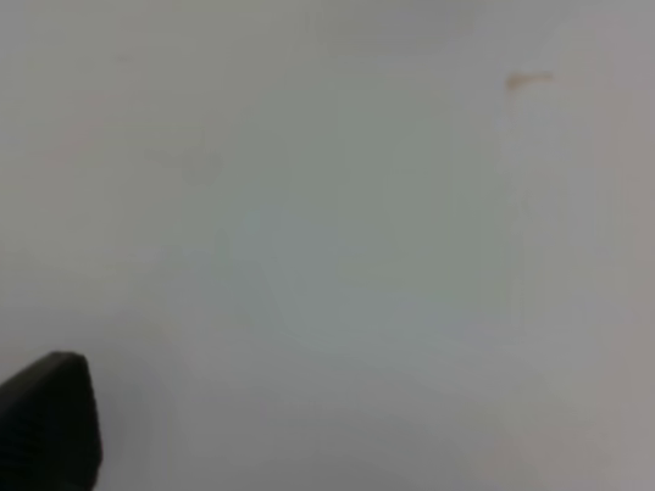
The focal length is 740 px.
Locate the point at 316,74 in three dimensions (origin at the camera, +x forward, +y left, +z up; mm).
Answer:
(395, 6, 91)

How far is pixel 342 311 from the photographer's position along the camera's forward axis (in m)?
0.329

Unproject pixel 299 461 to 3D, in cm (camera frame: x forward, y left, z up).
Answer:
(29.8, 1.1, -8.5)

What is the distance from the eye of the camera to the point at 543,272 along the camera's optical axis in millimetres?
338

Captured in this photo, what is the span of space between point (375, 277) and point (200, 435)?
0.101m

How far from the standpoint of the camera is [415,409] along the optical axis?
0.308 meters

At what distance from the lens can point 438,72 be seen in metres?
0.397

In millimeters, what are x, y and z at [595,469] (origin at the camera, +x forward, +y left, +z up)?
(296, -105, -88)

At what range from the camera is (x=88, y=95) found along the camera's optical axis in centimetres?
38.7

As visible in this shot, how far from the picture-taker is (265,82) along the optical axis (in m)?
0.392

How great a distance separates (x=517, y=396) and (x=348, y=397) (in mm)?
70

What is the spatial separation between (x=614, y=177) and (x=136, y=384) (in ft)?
0.798

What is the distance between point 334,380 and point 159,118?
16.5 cm

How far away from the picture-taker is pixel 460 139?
0.375 metres

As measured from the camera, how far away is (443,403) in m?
0.309

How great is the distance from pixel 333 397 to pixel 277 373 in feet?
0.085

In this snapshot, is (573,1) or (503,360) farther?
(573,1)

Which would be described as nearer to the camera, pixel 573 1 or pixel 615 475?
pixel 615 475

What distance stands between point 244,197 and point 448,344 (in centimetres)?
11.9

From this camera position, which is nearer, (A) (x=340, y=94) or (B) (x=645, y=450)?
(B) (x=645, y=450)

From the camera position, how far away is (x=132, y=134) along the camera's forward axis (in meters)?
0.376
